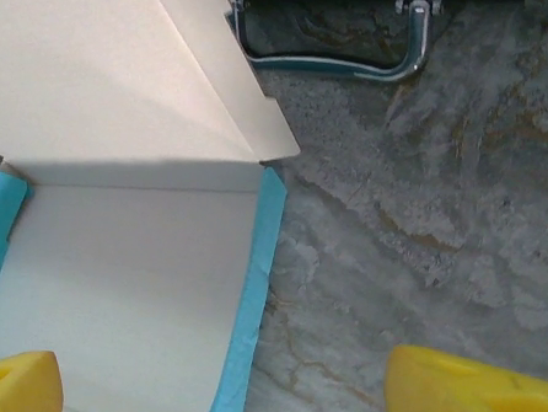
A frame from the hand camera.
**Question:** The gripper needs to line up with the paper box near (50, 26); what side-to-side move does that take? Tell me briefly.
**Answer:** Roughly 2.5 inches to the left for the paper box near (50, 26).

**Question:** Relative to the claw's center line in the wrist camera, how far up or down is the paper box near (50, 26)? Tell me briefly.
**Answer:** Target offset 2.0 inches up.

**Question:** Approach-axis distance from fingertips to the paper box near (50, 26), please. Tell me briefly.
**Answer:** Something like 4.7 inches.

